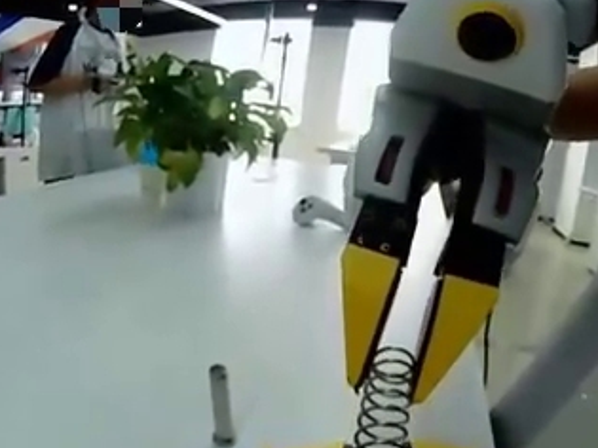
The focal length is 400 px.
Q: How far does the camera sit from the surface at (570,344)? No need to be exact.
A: 228 mm
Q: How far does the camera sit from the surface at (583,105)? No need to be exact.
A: 253 mm
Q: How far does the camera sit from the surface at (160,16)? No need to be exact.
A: 5410 mm
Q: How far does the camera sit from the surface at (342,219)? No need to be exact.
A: 788 mm
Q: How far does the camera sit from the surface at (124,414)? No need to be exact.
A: 250 mm
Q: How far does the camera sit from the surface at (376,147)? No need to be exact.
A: 162 mm
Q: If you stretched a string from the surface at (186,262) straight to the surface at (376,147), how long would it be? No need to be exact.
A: 440 mm
